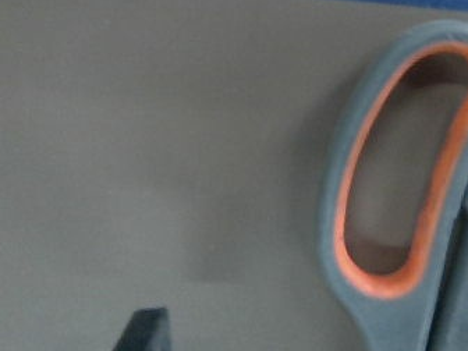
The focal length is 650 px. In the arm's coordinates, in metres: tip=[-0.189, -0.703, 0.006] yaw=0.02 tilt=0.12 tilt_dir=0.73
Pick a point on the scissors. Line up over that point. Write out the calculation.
Scissors: pixel (464, 213)
Going straight down, the gripper lands at: (360, 314)
Offset right in the picture: about 0.027 m
Offset up in the picture: about 0.024 m
Picture right, in the arm's axes = (cos(yaw), sin(yaw)) = (cos(0.02), sin(0.02)) = (1.000, 0.020)
Picture up, in the arm's axes = (-sin(yaw), cos(yaw)) = (-0.020, 1.000)
Move = offset right * picture right + offset up * picture up = 0.027 * (1.000, 0.020) + 0.024 * (-0.020, 1.000) = (0.027, 0.025) m
Goal = tip + move = (-0.189, -0.703) + (0.027, 0.025) = (-0.162, -0.678) m
Length of the move = sqrt(0.027^2 + 0.025^2) = 0.037 m
Lined up before the move (within 0.02 m)? 0.037 >= 0.02, so no
